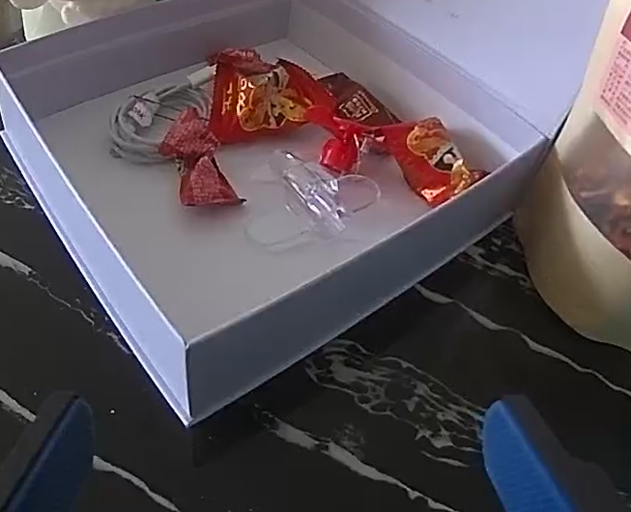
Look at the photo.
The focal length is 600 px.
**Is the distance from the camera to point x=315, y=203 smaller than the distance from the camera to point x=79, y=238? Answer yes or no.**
no

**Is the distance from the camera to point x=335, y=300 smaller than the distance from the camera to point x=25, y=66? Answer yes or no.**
yes

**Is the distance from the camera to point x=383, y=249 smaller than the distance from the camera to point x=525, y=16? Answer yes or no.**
yes

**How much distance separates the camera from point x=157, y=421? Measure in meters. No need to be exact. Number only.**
0.23

